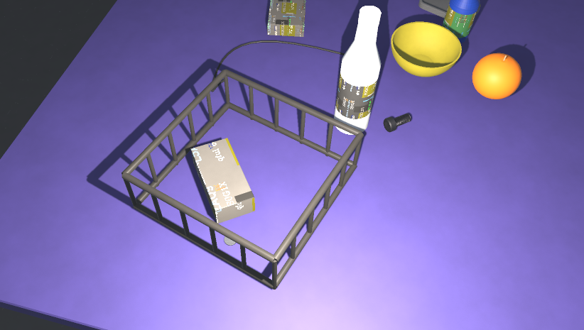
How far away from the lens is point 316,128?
0.930m

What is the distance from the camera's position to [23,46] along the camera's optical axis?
2.134 metres

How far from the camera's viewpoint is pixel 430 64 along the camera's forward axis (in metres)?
1.029

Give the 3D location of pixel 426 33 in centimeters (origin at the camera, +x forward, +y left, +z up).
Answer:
(104.1, -25.8, 25.3)

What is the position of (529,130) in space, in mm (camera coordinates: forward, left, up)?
(943, -412, 60)

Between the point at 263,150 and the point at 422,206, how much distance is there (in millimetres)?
270

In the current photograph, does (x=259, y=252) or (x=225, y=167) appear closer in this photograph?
(x=259, y=252)

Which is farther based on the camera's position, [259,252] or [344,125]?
[344,125]

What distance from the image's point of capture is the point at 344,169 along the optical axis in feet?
2.657

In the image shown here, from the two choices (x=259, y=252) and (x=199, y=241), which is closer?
(x=259, y=252)

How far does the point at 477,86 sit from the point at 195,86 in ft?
1.653

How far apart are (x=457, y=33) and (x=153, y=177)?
0.639m

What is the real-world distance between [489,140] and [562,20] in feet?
1.294

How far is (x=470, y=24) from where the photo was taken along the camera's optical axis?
1041 millimetres

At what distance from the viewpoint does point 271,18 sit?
105.7cm

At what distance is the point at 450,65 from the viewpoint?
3.168ft

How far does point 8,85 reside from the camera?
200.7 cm

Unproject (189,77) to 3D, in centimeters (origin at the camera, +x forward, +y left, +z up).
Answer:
(99.4, 18.8, 16.0)

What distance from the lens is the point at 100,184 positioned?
848 mm

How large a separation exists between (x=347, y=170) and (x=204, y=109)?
276 millimetres

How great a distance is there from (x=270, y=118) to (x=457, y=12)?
41.1 centimetres
